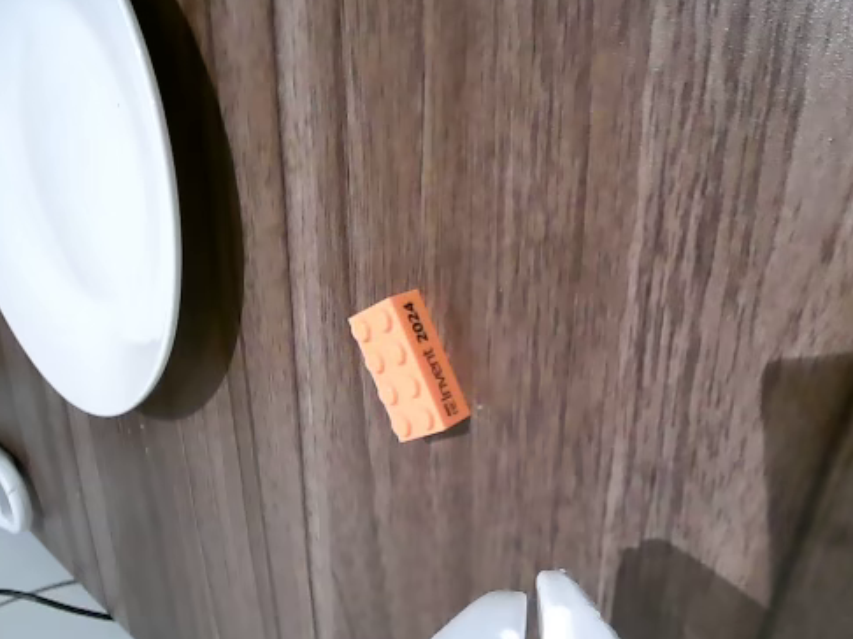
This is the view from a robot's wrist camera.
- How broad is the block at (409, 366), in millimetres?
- About 20 millimetres
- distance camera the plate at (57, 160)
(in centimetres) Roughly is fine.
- About 25 centimetres
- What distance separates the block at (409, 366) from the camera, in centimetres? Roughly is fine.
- About 15 centimetres
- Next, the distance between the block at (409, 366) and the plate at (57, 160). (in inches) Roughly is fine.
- About 8 inches
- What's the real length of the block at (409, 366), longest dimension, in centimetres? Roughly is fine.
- About 4 centimetres
